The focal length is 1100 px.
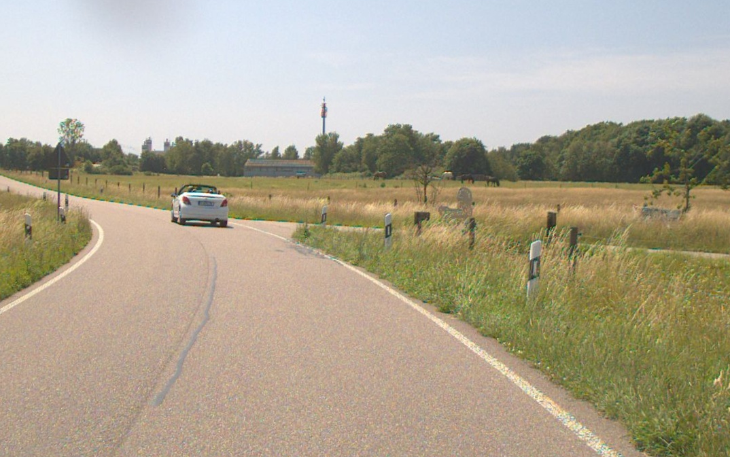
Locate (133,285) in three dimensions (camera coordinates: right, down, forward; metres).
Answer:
(-3.97, 0.93, 18.74)

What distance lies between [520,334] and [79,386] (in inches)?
176

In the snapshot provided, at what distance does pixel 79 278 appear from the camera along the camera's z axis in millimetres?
20425

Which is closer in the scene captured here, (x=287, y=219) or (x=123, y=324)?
(x=123, y=324)

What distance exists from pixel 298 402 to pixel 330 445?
1.46 m

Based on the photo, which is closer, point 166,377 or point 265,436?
point 265,436

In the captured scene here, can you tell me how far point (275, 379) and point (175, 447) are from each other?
2.49 meters

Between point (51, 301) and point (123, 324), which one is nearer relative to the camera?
point (123, 324)

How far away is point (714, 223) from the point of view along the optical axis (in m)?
36.8

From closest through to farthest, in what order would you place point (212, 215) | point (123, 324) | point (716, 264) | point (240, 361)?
point (240, 361) < point (123, 324) < point (716, 264) < point (212, 215)

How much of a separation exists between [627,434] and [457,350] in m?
3.99

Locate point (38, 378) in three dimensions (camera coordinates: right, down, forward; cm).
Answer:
(-287, 125, 959)

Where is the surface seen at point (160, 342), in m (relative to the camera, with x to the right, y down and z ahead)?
(-2.17, 1.15, 11.62)

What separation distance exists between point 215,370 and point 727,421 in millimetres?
4795

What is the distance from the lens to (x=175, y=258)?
25.2 m

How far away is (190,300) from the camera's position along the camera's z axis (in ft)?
52.6

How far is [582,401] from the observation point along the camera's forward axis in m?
8.37

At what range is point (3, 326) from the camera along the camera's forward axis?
538 inches

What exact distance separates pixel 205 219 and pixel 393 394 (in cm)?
2879

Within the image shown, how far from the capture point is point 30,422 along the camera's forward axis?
774 cm

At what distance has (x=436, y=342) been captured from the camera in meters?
11.9

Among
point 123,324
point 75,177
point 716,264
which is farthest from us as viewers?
point 75,177

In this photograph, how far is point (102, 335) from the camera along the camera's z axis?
12.4m
